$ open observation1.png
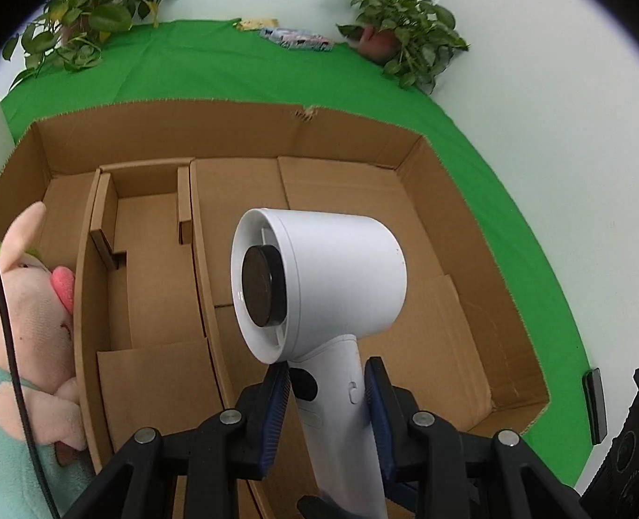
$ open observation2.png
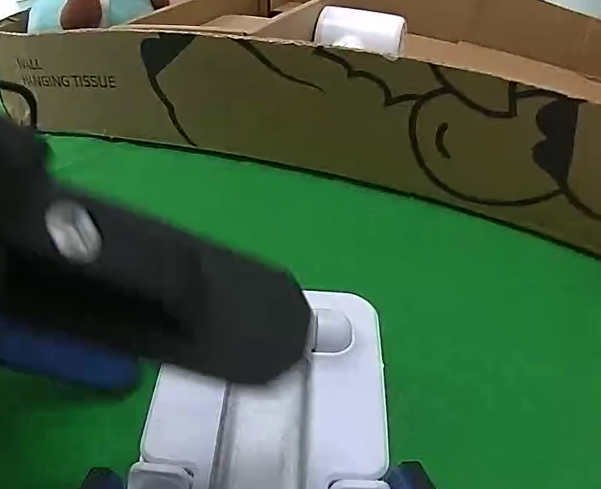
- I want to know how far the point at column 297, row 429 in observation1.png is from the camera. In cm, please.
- 17.3 centimetres
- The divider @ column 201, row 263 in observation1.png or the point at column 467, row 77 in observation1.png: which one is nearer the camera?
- the divider @ column 201, row 263 in observation1.png
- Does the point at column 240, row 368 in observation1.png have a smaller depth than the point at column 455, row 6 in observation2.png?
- yes
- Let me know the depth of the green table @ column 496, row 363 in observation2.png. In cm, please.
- 14.6 centimetres
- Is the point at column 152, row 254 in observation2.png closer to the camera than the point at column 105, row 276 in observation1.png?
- yes
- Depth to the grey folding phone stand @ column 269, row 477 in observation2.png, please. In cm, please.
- 10.6 centimetres
